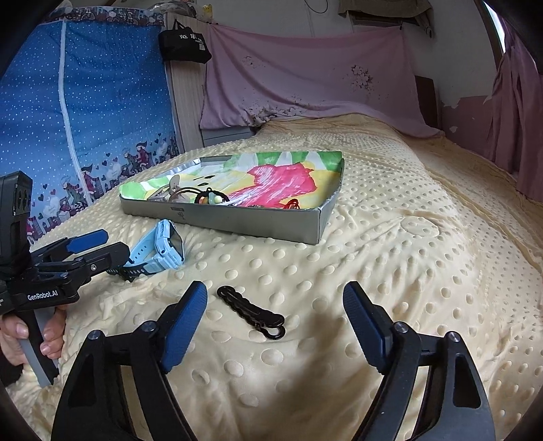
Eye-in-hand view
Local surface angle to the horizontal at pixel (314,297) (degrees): 0
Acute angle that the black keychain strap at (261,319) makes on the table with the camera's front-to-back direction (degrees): 49
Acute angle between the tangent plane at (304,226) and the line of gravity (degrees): 0
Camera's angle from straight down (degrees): 61
